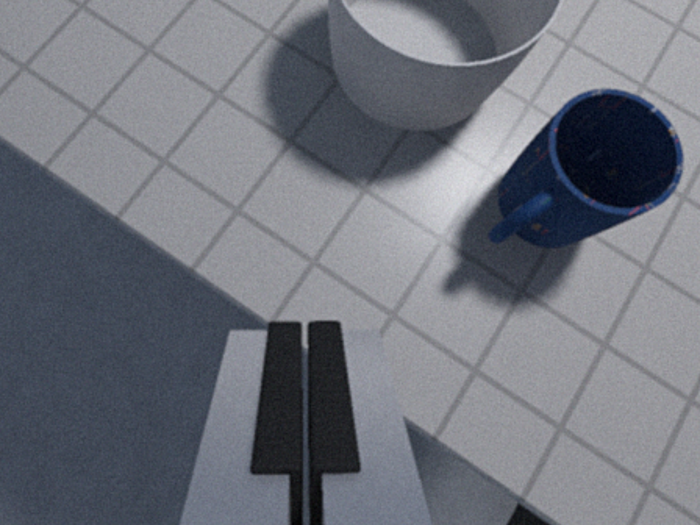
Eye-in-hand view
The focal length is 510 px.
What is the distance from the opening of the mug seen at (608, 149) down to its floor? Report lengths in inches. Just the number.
2.9
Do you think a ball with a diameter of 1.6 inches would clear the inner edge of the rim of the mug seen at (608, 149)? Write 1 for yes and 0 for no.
1
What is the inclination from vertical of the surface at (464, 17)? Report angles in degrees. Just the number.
90
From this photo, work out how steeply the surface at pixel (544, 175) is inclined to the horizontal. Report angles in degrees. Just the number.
89
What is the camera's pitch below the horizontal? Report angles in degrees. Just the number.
75
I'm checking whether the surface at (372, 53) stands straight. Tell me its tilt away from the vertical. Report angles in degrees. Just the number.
2
